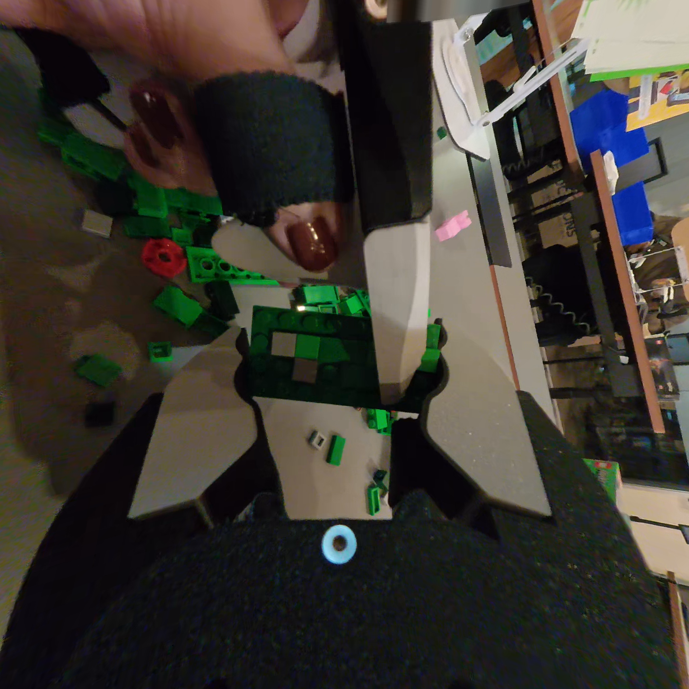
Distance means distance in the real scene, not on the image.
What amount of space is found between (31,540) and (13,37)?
170mm

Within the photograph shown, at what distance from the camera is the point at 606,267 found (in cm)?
131.8

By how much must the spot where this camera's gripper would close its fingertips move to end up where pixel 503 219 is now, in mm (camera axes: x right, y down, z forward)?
(275, -205, 354)

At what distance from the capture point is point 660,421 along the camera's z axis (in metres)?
1.196

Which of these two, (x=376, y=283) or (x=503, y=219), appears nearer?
(x=376, y=283)

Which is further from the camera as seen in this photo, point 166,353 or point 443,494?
point 166,353

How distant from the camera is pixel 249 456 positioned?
0.069 meters

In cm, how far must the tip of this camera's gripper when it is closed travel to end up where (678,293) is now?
179.3

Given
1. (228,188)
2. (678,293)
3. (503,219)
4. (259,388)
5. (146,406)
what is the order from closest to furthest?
1. (228,188)
2. (146,406)
3. (259,388)
4. (503,219)
5. (678,293)

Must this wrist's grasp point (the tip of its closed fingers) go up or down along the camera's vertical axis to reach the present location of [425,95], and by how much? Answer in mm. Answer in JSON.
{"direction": "up", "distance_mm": 37}

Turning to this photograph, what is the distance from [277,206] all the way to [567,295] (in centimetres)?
179.3

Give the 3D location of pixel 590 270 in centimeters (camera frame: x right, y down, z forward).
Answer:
(110.9, -33.5, 130.2)

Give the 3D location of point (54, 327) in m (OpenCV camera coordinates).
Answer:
(-0.098, -0.006, 0.098)

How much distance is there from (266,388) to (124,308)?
0.066m

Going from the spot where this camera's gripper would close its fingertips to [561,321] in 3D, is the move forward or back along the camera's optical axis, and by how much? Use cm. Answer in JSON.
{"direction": "forward", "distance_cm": 133.9}

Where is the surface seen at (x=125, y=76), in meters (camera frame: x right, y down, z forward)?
(-0.061, -0.075, 0.081)

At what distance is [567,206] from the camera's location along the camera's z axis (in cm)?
152.3

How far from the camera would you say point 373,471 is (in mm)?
191

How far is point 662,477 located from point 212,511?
4.415 metres

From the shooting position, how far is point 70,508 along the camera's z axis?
0.192 ft

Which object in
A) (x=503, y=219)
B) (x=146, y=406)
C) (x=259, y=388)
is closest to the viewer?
(x=146, y=406)

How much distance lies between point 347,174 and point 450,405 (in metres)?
0.066

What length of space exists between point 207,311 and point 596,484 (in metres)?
0.144

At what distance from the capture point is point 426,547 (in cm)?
4.9

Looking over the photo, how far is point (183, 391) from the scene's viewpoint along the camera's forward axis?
0.087 metres

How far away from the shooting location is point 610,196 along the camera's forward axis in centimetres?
122.0

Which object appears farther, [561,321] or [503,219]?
[561,321]
